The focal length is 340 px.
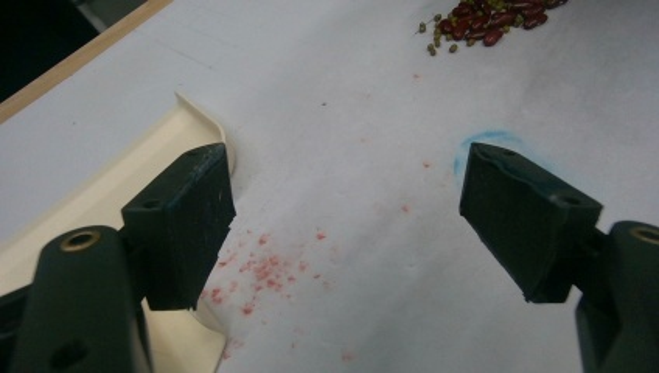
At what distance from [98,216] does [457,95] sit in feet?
0.80

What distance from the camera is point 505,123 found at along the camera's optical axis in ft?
0.61

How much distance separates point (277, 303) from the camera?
0.16 m

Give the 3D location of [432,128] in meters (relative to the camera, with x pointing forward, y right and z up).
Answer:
(0.197, 0.060, 0.034)

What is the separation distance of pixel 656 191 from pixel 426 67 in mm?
138

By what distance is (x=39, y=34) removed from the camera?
4.311ft

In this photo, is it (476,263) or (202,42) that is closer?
(476,263)

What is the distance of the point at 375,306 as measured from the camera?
0.15m

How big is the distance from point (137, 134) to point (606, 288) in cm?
29.1

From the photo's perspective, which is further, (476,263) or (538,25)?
(538,25)

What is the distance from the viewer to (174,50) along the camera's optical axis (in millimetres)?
320

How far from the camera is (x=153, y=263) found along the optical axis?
0.247ft

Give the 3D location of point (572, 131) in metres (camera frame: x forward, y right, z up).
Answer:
(0.175, 0.127, 0.029)

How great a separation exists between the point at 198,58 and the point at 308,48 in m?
0.11

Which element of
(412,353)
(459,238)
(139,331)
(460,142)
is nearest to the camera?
(139,331)

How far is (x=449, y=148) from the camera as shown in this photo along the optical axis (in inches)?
7.38

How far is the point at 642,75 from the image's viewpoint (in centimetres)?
18.2
